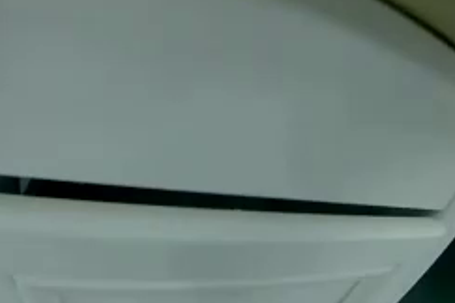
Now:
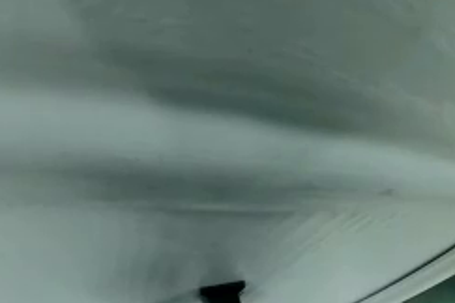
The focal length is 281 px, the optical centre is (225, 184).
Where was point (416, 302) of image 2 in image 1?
out of view
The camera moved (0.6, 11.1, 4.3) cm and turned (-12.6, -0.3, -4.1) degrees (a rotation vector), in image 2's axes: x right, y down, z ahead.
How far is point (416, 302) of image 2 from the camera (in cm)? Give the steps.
In image 1: out of view, so can't triangulate
Estimated depth ~ 76.6 cm
